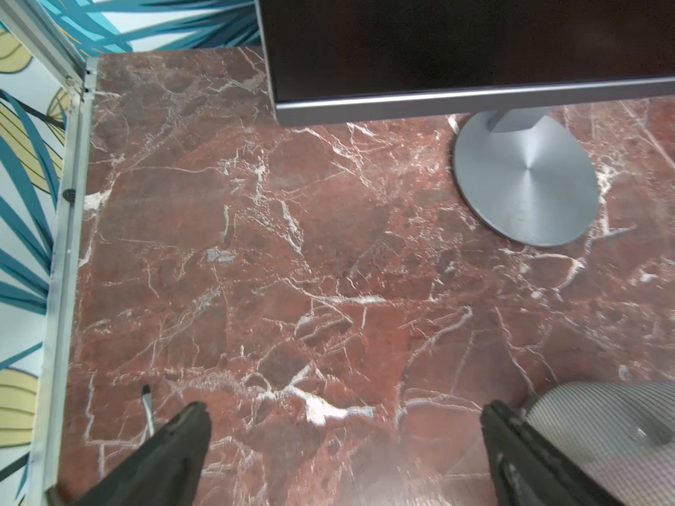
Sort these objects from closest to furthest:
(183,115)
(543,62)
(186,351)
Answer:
(543,62) < (186,351) < (183,115)

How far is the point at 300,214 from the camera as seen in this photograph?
0.338 m

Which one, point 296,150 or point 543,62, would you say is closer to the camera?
point 543,62

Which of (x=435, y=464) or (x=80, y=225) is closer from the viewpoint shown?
(x=435, y=464)

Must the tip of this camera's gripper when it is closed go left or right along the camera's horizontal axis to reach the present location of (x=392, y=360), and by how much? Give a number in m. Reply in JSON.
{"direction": "right", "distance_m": 0.055}

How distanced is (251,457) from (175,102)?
0.398m

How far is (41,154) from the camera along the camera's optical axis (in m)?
0.358

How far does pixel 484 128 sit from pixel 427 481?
39.6cm

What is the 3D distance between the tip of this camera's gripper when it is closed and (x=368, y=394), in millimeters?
207

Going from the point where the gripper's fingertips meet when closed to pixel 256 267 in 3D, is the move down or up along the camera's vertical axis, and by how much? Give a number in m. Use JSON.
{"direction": "up", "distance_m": 0.036}

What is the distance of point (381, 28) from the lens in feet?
0.460

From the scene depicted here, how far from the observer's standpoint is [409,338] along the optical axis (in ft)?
0.991

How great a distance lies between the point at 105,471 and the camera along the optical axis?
0.251m

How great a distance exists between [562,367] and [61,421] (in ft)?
1.637

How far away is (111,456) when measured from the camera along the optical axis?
25.4cm

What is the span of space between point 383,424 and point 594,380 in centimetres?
24.0

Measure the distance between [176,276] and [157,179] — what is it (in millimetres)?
116

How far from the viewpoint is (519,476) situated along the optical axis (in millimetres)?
75

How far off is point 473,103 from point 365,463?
0.292 metres

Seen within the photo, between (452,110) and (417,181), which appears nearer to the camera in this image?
(452,110)

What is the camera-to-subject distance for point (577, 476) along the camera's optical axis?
0.062 m

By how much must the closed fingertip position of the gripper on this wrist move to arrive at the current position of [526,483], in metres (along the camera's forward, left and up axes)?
(-0.023, -0.047, -0.006)

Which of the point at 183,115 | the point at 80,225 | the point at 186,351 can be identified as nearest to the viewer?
the point at 186,351

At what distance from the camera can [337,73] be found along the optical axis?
0.486 feet

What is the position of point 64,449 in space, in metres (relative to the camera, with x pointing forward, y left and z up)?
(0.253, 0.238, -0.161)

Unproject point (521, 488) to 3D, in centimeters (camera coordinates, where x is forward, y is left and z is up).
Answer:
(7.6, -5.1, -6.1)

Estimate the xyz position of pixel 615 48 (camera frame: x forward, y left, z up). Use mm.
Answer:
(165, -167, 115)
